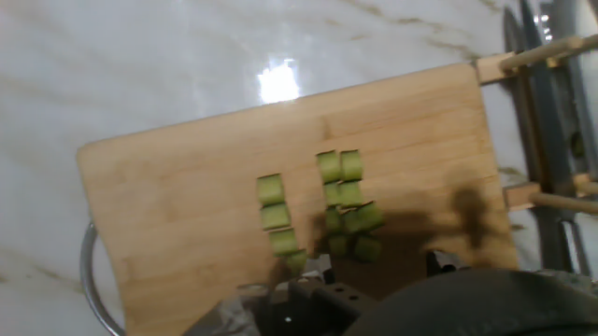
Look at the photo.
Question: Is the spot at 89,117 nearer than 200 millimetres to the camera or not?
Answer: no

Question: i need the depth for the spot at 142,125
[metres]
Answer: 0.361

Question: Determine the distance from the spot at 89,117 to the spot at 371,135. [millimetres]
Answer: 238

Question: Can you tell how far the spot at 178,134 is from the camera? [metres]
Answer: 0.344

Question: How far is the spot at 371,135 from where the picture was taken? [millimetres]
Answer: 348

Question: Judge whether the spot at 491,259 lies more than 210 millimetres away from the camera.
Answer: yes

